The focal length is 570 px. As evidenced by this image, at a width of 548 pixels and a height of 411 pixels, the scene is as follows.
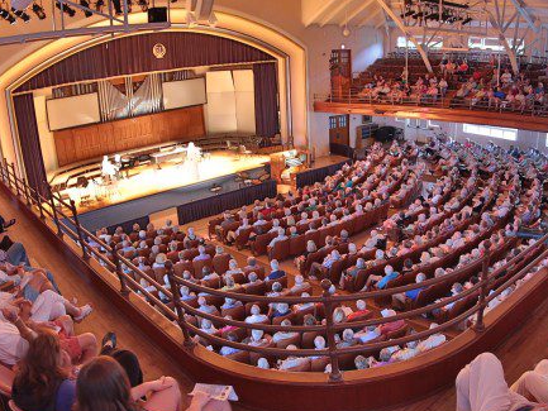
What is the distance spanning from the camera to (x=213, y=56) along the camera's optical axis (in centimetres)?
2222

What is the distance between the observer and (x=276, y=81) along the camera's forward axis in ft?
80.0

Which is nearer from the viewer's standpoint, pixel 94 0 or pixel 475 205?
pixel 475 205

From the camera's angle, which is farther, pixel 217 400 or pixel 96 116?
pixel 96 116

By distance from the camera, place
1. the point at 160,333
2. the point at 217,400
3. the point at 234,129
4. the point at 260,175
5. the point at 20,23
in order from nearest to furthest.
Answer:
the point at 217,400
the point at 160,333
the point at 20,23
the point at 260,175
the point at 234,129

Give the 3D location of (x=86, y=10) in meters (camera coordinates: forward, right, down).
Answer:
(10.62, -3.12, -3.29)

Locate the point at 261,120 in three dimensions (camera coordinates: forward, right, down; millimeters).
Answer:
(24629, -377, -3475)

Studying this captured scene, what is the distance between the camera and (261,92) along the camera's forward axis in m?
24.2

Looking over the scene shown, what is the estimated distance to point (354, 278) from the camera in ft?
31.3

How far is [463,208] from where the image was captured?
45.4ft

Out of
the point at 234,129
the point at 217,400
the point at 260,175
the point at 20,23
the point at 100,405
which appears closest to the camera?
the point at 100,405

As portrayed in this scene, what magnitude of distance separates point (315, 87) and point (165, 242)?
1349cm

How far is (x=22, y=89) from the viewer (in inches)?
724

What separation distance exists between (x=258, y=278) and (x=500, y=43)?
1939 cm

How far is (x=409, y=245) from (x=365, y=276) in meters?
1.89

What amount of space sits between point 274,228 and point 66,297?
314 inches

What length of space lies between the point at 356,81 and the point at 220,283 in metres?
18.2

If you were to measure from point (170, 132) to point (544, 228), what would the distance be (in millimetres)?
17981

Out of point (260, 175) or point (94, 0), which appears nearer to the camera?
point (94, 0)

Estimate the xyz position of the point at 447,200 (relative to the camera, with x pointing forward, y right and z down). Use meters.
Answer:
(16.23, 5.09, -0.13)

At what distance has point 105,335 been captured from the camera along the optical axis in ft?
16.1

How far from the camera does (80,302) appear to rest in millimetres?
5877

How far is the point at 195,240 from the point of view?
41.2 ft
